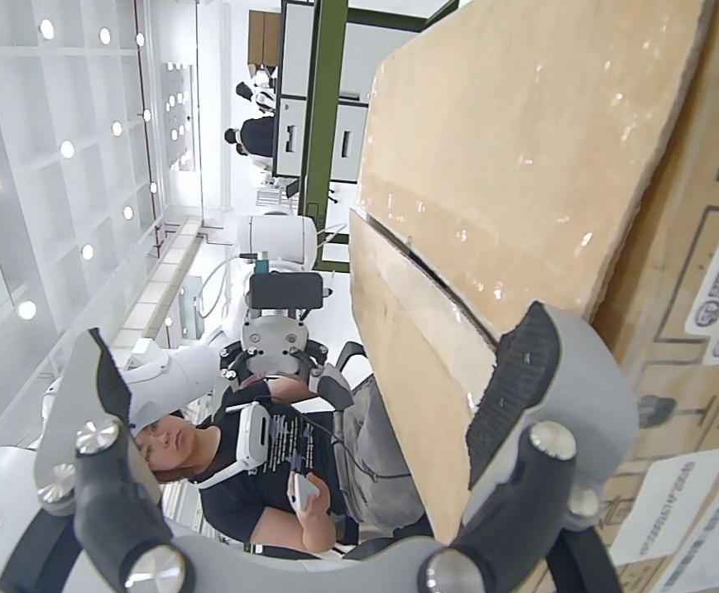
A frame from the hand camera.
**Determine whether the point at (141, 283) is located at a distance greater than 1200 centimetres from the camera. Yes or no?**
No

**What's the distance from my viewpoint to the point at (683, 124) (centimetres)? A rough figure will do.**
8 centimetres

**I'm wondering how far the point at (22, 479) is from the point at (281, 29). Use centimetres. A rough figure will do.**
183 centimetres

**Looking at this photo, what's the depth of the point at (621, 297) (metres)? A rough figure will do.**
0.10 metres

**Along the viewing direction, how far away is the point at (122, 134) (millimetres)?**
6019 millimetres

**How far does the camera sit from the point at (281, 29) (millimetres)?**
1622 millimetres

